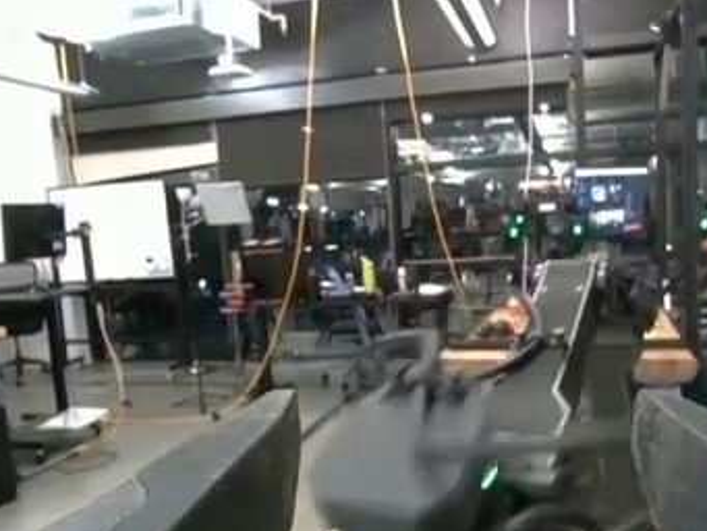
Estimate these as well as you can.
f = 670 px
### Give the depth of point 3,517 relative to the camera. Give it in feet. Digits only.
10.1

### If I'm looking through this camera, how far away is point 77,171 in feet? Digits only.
18.3

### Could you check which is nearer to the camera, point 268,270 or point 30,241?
point 30,241

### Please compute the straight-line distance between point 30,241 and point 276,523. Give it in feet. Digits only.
13.2

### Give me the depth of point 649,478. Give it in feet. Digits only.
0.3

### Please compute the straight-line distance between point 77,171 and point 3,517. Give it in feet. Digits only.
10.5

